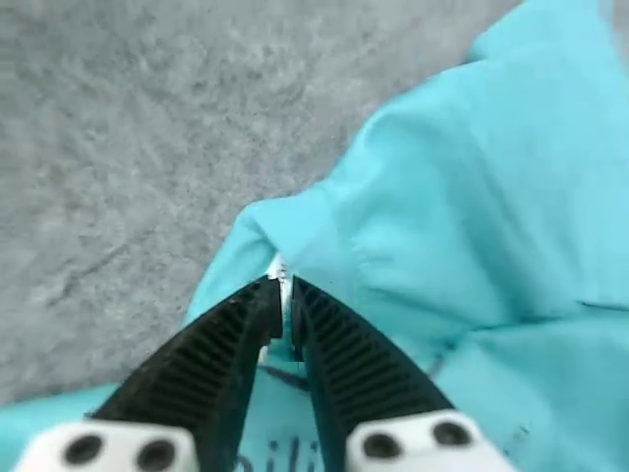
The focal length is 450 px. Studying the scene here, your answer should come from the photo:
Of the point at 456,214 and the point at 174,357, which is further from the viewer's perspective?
the point at 456,214

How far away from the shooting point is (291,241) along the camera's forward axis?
0.14m

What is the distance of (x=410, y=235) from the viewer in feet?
0.50

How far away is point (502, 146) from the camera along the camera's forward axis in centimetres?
15.9

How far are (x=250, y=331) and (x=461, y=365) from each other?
3.48 inches

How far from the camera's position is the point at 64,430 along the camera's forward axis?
76mm

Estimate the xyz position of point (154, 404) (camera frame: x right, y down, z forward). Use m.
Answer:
(-0.030, 0.033, 0.086)

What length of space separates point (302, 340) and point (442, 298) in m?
0.06

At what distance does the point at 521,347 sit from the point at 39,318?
0.557 ft

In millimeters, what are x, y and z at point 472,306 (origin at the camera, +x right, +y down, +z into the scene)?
(58, 27, 160)

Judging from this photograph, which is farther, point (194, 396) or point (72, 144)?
point (72, 144)

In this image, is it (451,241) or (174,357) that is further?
(451,241)

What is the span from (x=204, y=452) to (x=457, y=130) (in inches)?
5.00

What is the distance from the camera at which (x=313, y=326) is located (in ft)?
0.36

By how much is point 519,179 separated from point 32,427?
0.18 m

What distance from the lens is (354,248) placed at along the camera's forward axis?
148 millimetres

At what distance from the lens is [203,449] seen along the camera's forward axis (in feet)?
0.26

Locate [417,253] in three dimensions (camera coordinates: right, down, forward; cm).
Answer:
(3.7, 0.8, 15.3)

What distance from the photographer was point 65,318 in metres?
0.15

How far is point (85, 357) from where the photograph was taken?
6.22 inches

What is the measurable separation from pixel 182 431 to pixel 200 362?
17 millimetres
